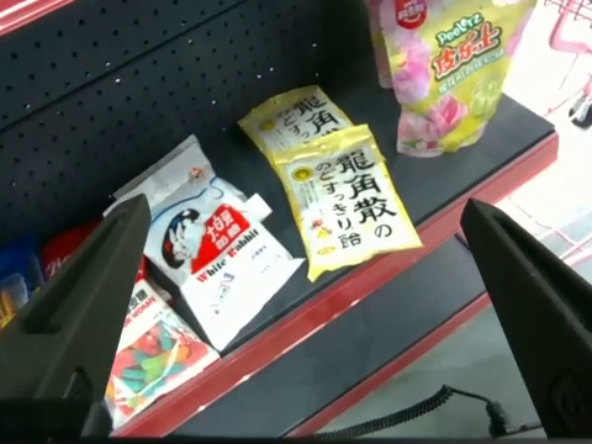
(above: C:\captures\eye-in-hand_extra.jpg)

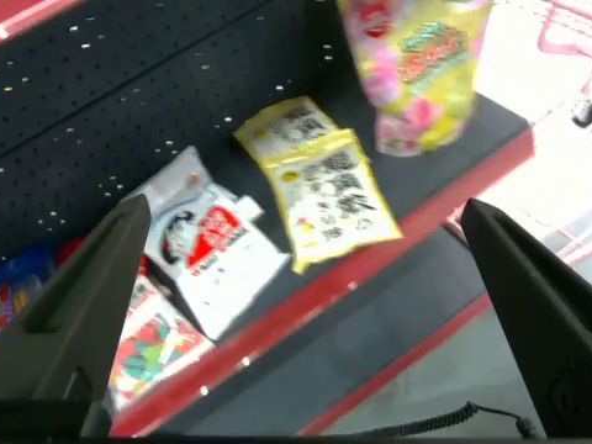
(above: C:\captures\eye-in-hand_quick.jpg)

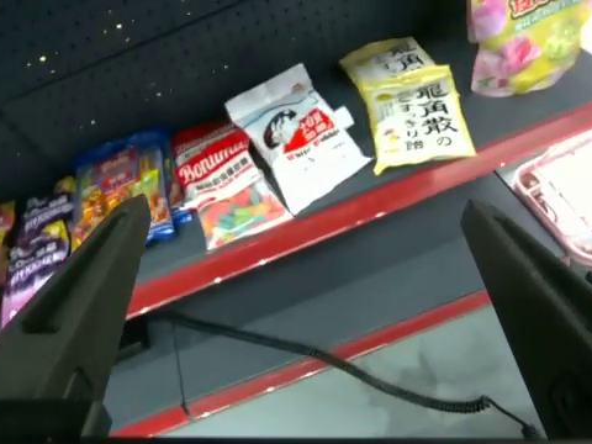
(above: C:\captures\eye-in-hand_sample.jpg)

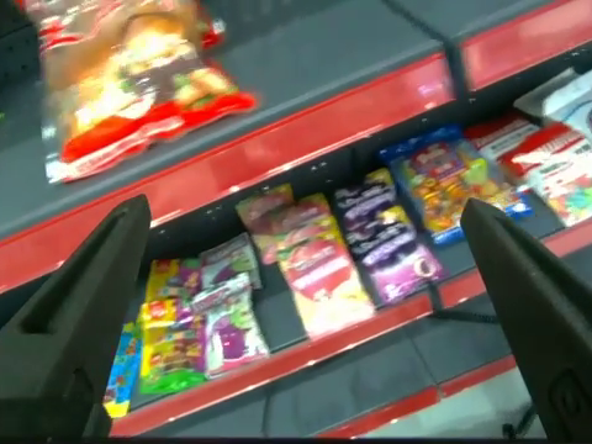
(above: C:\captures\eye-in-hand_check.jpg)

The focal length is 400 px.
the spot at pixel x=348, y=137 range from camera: 34 centimetres.
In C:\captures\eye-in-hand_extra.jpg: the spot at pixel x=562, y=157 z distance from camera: 106 centimetres.
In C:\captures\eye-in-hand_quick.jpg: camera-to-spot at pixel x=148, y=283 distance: 48 centimetres.
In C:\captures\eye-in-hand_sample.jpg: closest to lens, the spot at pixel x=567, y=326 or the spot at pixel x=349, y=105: The spot at pixel x=567, y=326.
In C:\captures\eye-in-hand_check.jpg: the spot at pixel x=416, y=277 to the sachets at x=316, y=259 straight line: 16 centimetres.
